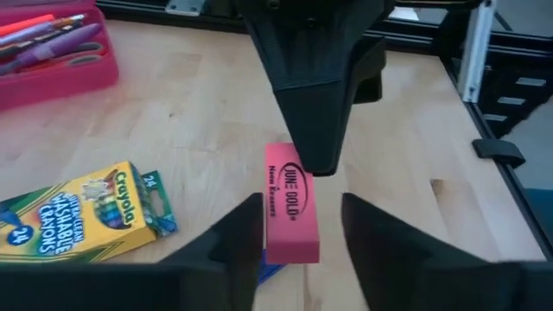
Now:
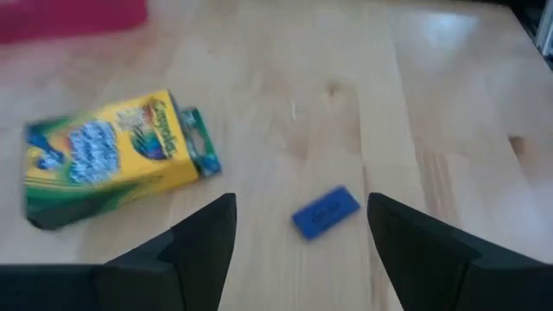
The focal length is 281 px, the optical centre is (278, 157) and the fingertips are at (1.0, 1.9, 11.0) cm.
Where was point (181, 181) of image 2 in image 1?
[140, 244]
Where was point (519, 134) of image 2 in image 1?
[439, 176]
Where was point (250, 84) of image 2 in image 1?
[206, 145]
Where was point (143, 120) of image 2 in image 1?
[105, 191]
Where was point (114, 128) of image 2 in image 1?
[80, 200]
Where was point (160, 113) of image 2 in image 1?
[121, 184]
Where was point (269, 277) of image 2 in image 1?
out of view
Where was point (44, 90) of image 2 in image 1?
[17, 160]
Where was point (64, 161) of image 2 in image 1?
[34, 235]
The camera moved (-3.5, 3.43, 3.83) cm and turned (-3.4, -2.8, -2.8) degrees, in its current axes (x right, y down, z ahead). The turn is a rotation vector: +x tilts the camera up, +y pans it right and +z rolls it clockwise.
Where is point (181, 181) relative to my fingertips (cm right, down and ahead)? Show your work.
In image 1: (140, 244)
Lens distortion: small
Without the rotation = (140, 244) rotated by (3.4, 2.8, 2.8) degrees = (155, 218)
Parallax in y = 218 - 181 = 37 px
Pixels from centre = 218 - 157 = 61 px
Depth = (focal length · move down - pixels from centre · move ahead) / parallax = (281 · 3.43 - 61 · 3.83) / 37 = (963.83 - 233.63) / 37 = 730.2 / 37 = 19.7 cm
Right of the camera = (x - centre x) · depth / focal length = (181 - 278) · 19.7 / 281 = -6.8 cm
Down from the camera = (y - centre y) · depth / focal length = (181 - 157) · 19.7 / 281 = 1.7 cm
From the fingertips = (right, down, depth) - fingertips = (-6.8, 1.7, 19.7) - (1.0, 1.9, 11.0) = (-7.8, -0.2, 8.7) cm
Between the fingers? no
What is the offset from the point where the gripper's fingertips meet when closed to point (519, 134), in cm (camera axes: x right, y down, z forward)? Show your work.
In image 1: (439, 176)
Lens distortion: small
Without the rotation = (439, 176) rotated by (3.4, 2.8, 2.8) degrees = (456, 168)
Parallax in x = 456 - 519 = -63 px
Pixels from centre = 456 - 278 = 178 px
Depth = (focal length · move right - pixels from centre · move ahead) / parallax = (281 · (-3.5) - 178 · 3.83) / (-63) = (-983.5 - 681.74) / (-63) = -1665.24 / (-63) = 26.4 cm
Right of the camera ≈ 23.0 cm
Down from the camera ≈ -2.3 cm
From the fingertips = (right, down, depth) - fingertips = (23.0, -2.3, 26.4) - (1.0, 1.9, 11.0) = (22.0, -4.2, 15.4) cm
Between the fingers? no
